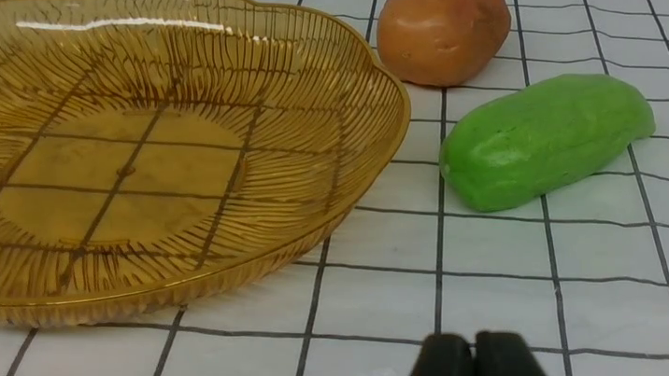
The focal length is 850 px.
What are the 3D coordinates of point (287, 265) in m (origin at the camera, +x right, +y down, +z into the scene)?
(-0.019, 0.032, 0.350)

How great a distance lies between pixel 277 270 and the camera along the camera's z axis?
1.142 feet

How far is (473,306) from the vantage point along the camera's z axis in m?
0.332

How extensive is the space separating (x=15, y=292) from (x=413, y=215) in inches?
6.34

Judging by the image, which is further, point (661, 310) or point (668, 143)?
point (668, 143)

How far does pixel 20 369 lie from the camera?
0.309 metres

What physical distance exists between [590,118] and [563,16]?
7.47 inches

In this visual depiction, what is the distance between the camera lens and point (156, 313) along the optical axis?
329 millimetres

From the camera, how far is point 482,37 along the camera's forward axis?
45.6 cm

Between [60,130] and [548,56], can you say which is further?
[548,56]

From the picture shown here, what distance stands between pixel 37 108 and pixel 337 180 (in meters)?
0.161

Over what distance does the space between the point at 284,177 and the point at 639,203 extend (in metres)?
0.168

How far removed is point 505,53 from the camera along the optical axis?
0.510 metres

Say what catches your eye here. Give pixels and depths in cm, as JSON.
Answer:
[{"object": "amber plate", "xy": [354, 133], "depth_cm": 41.0}]

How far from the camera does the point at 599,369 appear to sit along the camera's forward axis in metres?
0.304

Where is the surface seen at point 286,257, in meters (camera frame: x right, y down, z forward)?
(-0.018, 0.026, 0.321)

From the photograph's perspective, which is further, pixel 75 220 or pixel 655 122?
pixel 655 122

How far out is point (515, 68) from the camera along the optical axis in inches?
19.48
